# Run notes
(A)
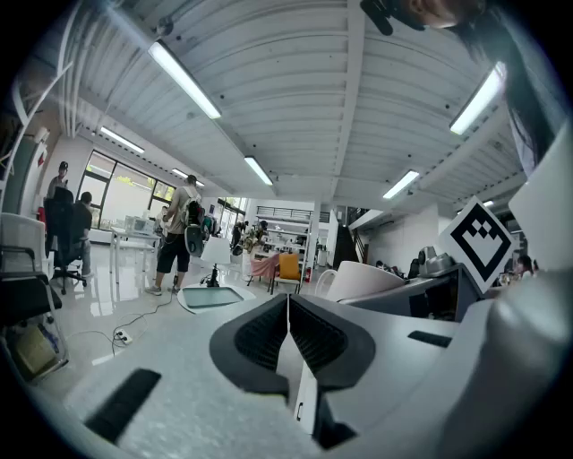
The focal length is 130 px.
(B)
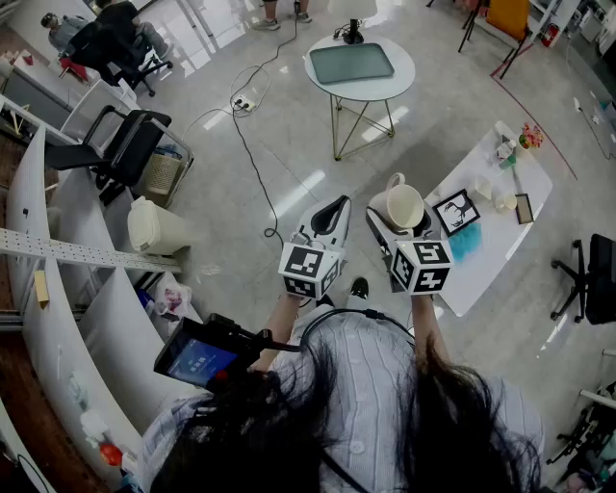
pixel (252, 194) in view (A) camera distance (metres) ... 4.9
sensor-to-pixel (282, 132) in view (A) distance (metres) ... 2.0
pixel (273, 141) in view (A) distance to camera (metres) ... 2.3
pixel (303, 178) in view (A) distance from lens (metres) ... 3.6
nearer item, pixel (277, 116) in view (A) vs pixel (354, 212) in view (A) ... pixel (277, 116) in view (A)
